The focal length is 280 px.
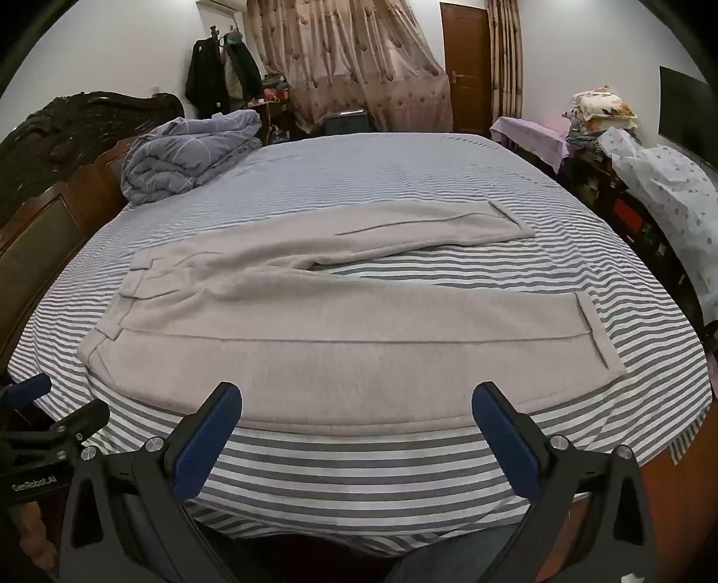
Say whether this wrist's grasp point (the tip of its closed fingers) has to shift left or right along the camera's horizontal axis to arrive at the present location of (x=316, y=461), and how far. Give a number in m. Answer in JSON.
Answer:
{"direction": "left", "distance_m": 0.040}

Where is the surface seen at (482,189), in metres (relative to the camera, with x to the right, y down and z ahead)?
(0.332, -0.305, 0.632)

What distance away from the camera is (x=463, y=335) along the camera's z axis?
1.019ft

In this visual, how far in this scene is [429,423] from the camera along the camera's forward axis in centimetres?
24.9

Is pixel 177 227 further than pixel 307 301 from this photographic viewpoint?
Yes

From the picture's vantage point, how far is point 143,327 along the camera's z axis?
1.166ft

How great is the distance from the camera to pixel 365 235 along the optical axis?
0.47m

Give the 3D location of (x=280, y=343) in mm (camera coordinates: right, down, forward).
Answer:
(-93, 48, 328)

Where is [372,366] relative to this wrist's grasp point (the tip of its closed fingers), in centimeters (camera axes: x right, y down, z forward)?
(1.6, 3.1, 16.8)

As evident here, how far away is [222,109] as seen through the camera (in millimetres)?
1735

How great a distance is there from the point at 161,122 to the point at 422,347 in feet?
6.97

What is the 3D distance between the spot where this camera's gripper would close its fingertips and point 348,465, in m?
0.16

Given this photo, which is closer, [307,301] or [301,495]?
[301,495]

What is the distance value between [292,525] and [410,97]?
365.8cm

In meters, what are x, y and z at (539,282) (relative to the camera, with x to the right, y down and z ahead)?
(0.285, -0.034, 0.363)

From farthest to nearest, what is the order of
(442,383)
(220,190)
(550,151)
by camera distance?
(550,151)
(220,190)
(442,383)

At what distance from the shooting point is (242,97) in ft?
5.64

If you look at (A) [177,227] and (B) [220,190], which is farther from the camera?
(B) [220,190]

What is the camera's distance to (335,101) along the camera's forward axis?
8.668 ft

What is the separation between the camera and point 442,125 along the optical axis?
110.68 inches

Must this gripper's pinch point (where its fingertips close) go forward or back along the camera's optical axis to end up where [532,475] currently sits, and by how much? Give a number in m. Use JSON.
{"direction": "back", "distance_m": 0.072}

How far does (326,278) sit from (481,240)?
0.920 ft

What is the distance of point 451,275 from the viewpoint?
389 mm

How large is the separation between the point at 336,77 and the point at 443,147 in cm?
252.6

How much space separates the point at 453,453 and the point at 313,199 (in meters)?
0.61

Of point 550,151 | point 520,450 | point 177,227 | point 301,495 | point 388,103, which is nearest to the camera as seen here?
point 520,450

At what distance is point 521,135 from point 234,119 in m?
2.35
